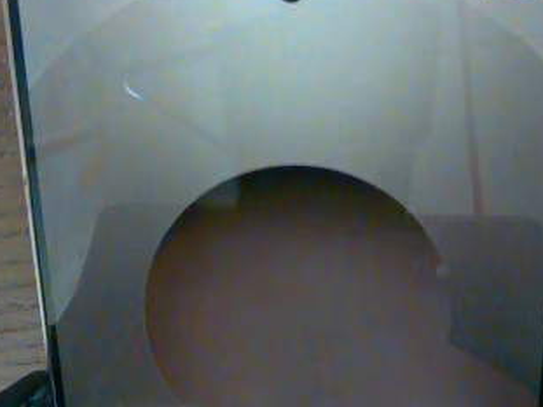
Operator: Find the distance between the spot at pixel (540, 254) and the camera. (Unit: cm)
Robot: 8.4cm
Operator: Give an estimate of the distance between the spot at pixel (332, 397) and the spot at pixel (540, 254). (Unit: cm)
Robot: 4.0cm
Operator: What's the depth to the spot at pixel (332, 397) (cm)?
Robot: 9.1cm
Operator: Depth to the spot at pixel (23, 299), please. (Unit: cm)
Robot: 9.6cm
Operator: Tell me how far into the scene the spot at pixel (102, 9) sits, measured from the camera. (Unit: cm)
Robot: 7.9cm
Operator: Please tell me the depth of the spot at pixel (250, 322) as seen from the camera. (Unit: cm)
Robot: 8.9cm
